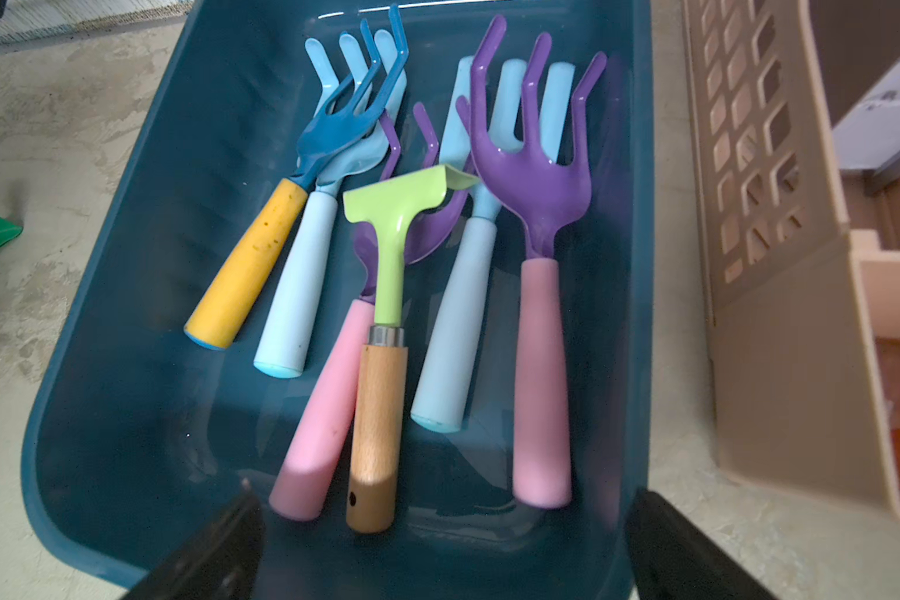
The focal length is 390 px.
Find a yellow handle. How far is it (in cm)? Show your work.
Position in the image: (257, 255)
Edges: (202, 344), (297, 185)
Span in pixels = √((297 - 202)² + (344 - 185)²) = 185 px
Actual span ≈ 10.3 cm
Distance = focal length · actual span / span in pixels = 390 · 10.3 / 185 = 21.7 cm
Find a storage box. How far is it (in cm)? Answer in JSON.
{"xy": [94, 378], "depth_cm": 18.7}
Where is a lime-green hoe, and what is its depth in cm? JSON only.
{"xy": [390, 243], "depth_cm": 19.5}
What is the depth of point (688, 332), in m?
0.20
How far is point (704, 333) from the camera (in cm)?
20.0
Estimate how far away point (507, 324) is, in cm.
21.6
